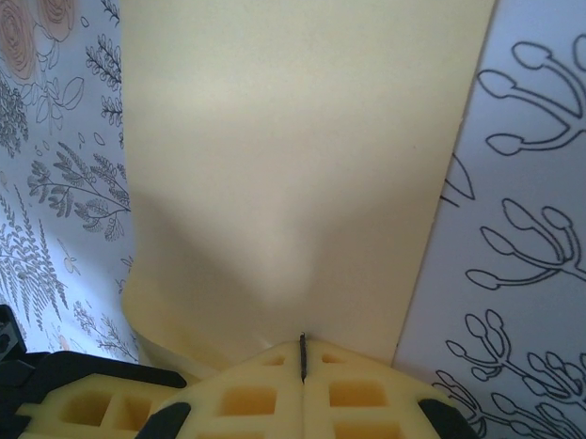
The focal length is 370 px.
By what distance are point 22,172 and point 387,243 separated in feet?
0.634

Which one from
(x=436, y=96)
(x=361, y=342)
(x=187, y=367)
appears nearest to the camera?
(x=436, y=96)

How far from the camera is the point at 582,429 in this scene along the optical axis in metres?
0.059

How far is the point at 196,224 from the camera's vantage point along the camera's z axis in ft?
0.351

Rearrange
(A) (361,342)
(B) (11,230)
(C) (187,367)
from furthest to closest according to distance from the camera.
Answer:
(B) (11,230) → (C) (187,367) → (A) (361,342)

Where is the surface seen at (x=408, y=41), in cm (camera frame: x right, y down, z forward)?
(1.9, -2.9, 6.0)

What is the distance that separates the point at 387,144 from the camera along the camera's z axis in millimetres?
67

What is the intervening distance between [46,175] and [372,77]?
161mm

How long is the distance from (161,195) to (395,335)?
79 millimetres

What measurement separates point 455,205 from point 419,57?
0.025 metres

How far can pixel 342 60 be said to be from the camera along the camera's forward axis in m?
0.068

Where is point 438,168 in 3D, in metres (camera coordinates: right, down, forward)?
(0.025, -0.009, 0.063)

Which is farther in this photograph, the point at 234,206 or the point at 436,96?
the point at 234,206

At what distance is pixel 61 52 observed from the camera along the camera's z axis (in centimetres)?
13.0

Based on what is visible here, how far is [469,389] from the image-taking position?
69mm

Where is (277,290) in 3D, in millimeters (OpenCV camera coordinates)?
(-4, 18, 94)

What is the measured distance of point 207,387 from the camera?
0.222 ft

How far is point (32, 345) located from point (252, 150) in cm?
27.1

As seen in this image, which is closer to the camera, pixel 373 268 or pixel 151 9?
pixel 373 268

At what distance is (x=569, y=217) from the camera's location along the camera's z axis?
53 mm

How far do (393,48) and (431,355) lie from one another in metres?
0.058

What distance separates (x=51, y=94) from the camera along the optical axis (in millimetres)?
143

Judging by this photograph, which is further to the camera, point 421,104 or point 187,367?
point 187,367
